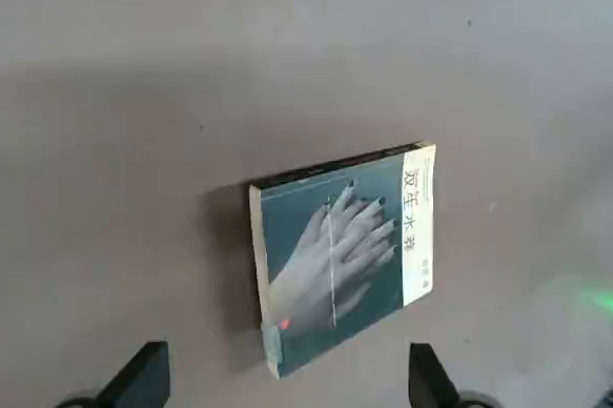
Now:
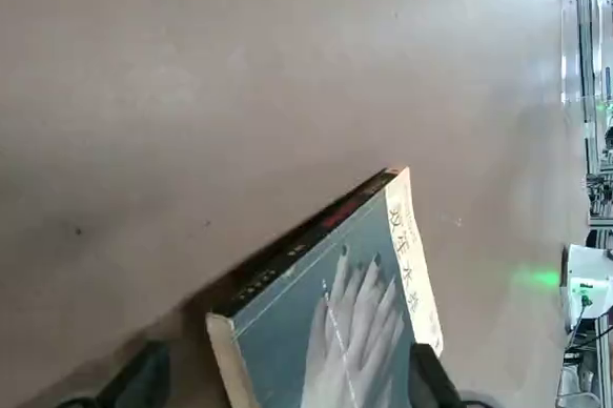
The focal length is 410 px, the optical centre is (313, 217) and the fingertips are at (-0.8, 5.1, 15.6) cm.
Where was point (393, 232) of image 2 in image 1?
[404, 188]
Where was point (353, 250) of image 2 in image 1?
[360, 187]
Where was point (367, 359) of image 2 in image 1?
[351, 259]
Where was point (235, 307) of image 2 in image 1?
[264, 186]
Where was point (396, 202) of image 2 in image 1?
[414, 167]
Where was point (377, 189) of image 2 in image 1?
[398, 153]
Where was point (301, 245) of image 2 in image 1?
[320, 169]
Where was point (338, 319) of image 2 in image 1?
[334, 224]
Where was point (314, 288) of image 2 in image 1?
[320, 197]
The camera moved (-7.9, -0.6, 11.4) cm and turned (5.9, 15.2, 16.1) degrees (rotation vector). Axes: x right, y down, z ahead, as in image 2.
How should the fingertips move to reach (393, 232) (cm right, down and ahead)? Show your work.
Same point in image 1: (404, 188)
Lens distortion: small
Corrected for the turn = (404, 188) rotated by (-5.9, -15.2, -16.1) degrees = (290, 222)
Parallax in x = 290 - 393 = -103 px
Pixels from centre = 290 - 313 = -23 px
Depth = (focal length × move right - pixels from centre × move ahead) / parallax = (410 × (-7.9) - (-23) × 11.4) / (-103) = (-3239 - (-262.2)) / (-103) = -2976.8 / (-103) = 28.9 cm
Right of the camera = (x - centre x) × depth / focal length = (393 - 313) × 28.9 / 410 = 5.6 cm
Down from the camera = (y - centre y) × depth / focal length = (232 - 217) × 28.9 / 410 = 1.1 cm
Offset = (right, down, depth) - fingertips = (5.6, 1.1, 28.9) - (-0.8, 5.1, 15.6) = (6.4, -4.0, 13.3) cm
Between the fingers? no
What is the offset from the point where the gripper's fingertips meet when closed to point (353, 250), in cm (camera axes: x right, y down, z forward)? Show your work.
Same point in image 1: (360, 187)
Lens distortion: small
Corrected for the turn = (360, 187) rotated by (-5.9, -15.2, -16.1) degrees = (248, 232)
Parallax in x = 248 - 353 = -105 px
Pixels from centre = 248 - 313 = -65 px
Depth = (focal length × move right - pixels from centre × move ahead) / parallax = (410 × (-7.9) - (-65) × 11.4) / (-105) = (-3239 - (-741)) / (-105) = -2498 / (-105) = 23.8 cm
Right of the camera = (x - centre x) × depth / focal length = (353 - 313) × 23.8 / 410 = 2.3 cm
Down from the camera = (y - centre y) × depth / focal length = (250 - 217) × 23.8 / 410 = 1.9 cm
Offset = (right, down, depth) - fingertips = (2.3, 1.9, 23.8) - (-0.8, 5.1, 15.6) = (3.1, -3.2, 8.2) cm
Between the fingers? no
